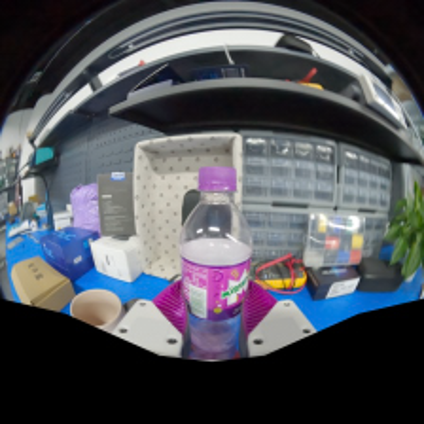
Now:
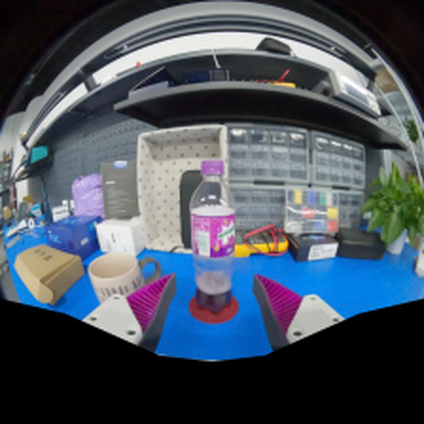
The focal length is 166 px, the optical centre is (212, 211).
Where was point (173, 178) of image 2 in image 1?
[176, 196]
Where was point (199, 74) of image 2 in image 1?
[210, 73]
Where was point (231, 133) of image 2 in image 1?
[247, 143]
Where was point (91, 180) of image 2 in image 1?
[89, 191]
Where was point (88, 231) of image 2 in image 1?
[82, 249]
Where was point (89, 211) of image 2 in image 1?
[87, 224]
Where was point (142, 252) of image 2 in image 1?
[139, 278]
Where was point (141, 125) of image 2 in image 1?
[146, 131]
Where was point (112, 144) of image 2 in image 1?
[116, 150]
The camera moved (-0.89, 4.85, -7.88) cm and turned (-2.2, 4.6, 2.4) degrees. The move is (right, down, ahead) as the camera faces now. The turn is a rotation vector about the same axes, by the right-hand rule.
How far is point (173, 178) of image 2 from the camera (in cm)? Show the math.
Match in image 1: (176, 196)
Lens distortion: small
With the camera's turn undone = (176, 196) rotated by (2.2, -4.6, -2.4) degrees = (161, 191)
Shift in y = 191 - 178 = 13 px
Pixels from centre = 191 - 211 = -20 px
Depth = (focal length * move down - pixels from centre * move ahead) / shift = (166 * 4.85 - (-20) * (-7.88)) / 13 = (805.1 - 157.6) / 13 = 647.5 / 13 = 49.8 cm
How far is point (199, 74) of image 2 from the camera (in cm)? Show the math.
Match in image 1: (210, 73)
Lens distortion: too large to triangulate
Estimated depth ≈ 43.8 cm
